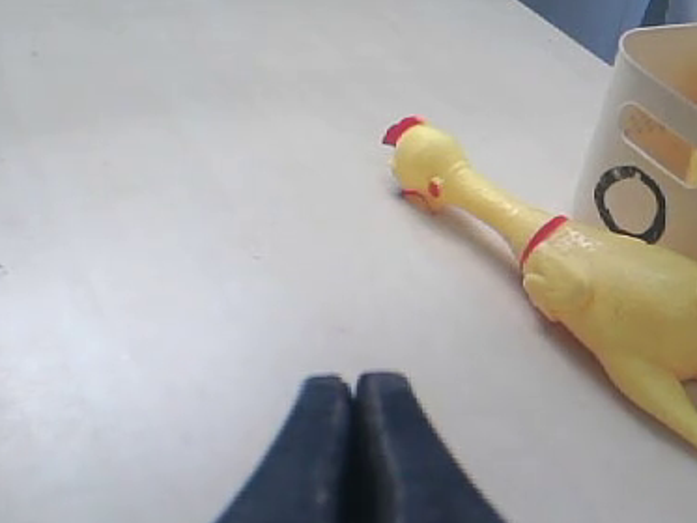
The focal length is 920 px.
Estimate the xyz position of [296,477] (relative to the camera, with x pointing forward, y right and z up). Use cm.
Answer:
(9.1, -0.5, -2.1)

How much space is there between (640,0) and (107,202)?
39.03 inches

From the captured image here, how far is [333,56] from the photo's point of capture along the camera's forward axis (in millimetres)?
856

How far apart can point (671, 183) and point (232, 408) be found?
1.019 feet

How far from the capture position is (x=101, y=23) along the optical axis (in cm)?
83.0

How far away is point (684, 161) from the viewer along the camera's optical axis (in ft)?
1.943

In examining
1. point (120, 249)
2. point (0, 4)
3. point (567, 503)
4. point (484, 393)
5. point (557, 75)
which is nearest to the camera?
point (567, 503)

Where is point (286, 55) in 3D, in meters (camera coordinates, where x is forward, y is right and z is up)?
(0.842, -0.057, 0.192)

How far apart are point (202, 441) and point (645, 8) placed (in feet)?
3.592

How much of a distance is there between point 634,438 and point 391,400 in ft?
1.513

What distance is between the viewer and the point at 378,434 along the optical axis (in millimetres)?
99

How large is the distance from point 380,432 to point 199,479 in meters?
0.378

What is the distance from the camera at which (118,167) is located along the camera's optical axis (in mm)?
655

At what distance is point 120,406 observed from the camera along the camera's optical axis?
48.8cm

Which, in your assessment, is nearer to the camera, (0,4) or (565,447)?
(565,447)

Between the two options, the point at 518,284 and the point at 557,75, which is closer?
the point at 518,284

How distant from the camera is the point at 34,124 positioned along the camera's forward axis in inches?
26.76

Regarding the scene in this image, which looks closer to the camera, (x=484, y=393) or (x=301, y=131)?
(x=484, y=393)

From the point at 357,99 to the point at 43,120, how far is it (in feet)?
0.863

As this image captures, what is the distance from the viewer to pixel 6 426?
466 mm

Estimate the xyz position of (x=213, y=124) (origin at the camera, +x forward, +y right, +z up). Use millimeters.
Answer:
(725, -107, 109)

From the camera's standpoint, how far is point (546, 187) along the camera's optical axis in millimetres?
733

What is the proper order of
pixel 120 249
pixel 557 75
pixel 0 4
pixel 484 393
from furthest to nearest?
pixel 557 75, pixel 0 4, pixel 120 249, pixel 484 393
